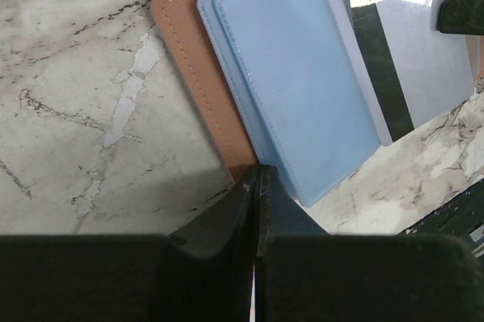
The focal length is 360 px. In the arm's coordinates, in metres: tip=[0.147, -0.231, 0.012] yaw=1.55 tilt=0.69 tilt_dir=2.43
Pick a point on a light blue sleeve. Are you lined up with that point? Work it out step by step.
Light blue sleeve: at (295, 82)
Where the gripper would land if lowered straight down: (253, 167)
Offset right in the picture ≈ 0.013 m
Offset up in the picture ≈ 0.038 m
Picture right, in the arm's axes = (cos(yaw), sin(yaw)) = (cos(1.55), sin(1.55)) = (0.021, 1.000)
Picture up, in the arm's axes = (-sin(yaw), cos(yaw)) = (-1.000, 0.021)
Move = offset right × picture right + offset up × picture up = 0.013 × (0.021, 1.000) + 0.038 × (-1.000, 0.021) = (-0.038, 0.014) m
Target = tip + move = (0.147, -0.231) + (-0.038, 0.014) = (0.109, -0.217) m
Length of the move = √((-0.038)² + 0.014²) = 0.040 m
Lined up (within 0.02 m)? 0.040 ≥ 0.02, so no
